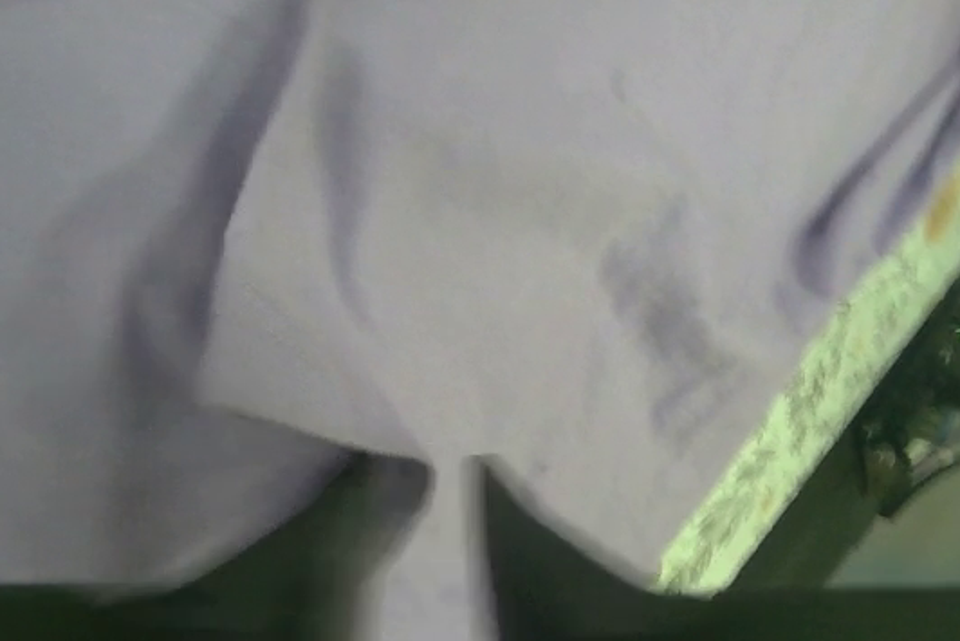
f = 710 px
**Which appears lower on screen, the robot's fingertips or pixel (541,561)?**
pixel (541,561)

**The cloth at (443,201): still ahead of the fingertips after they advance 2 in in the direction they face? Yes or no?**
yes

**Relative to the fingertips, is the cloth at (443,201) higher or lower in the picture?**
higher

